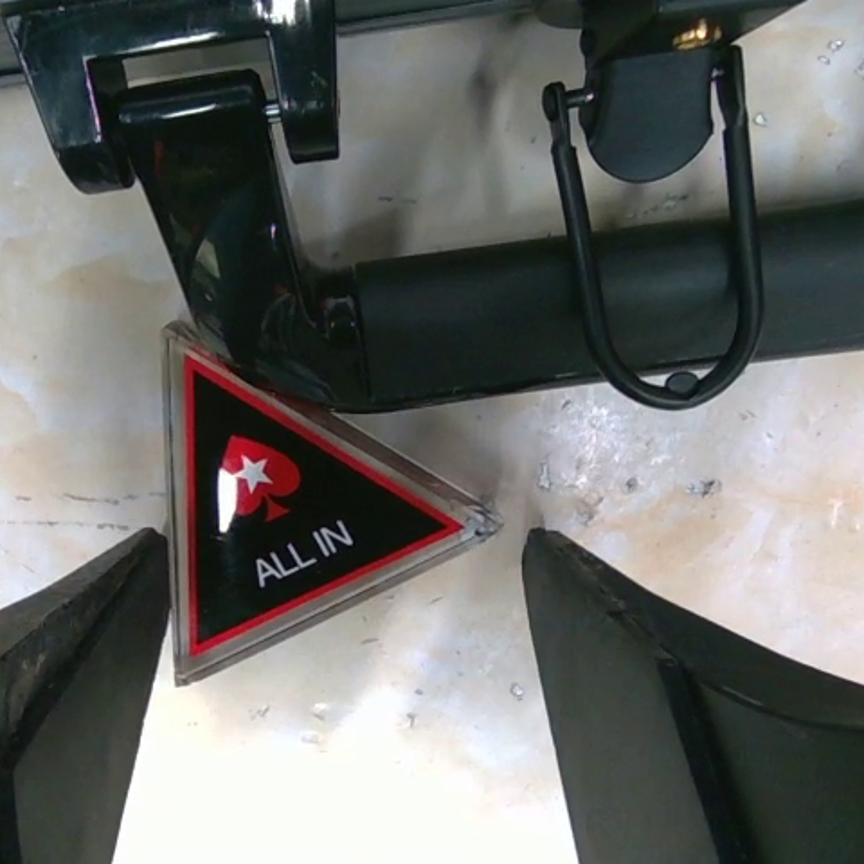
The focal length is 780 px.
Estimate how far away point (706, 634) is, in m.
0.09
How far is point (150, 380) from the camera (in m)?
0.14
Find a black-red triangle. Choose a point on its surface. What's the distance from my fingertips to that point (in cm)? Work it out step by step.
Where the fingertips would meet: at (350, 544), depth ≈ 14.9 cm
Black-red triangle: at (346, 503), depth ≈ 13.6 cm
Ahead = object depth − fingertip depth = 13.6 − 14.9 = -1.3 cm
Right of the fingertips ≈ 0.0 cm
Down from the fingertips ≈ -0.9 cm
Total distance = √(ahead² + right² + down²) = √((-1.3)² + 0.0² + (-0.9)²) = 1.6 cm
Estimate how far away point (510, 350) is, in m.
0.12
